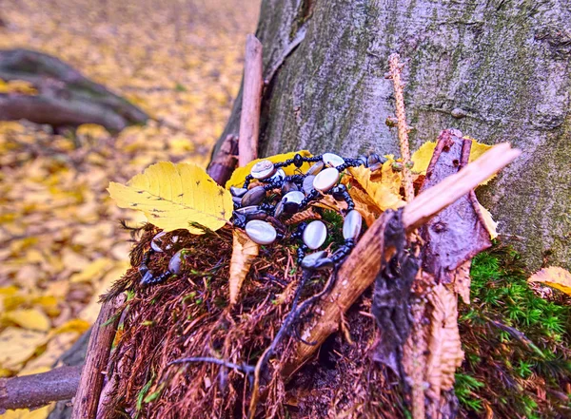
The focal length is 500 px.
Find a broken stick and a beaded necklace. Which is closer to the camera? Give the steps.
Broken stick: pixel (372, 247), depth ≈ 27.4 cm
Beaded necklace: pixel (285, 206), depth ≈ 33.6 cm
Depths: 27.4 < 33.6
Closer: broken stick
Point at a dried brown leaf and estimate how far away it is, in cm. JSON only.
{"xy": [443, 342], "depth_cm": 27.3}
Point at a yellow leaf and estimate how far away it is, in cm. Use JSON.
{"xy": [176, 198], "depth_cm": 34.1}
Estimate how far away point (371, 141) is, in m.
0.418
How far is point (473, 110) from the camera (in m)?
0.380
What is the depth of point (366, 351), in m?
0.286
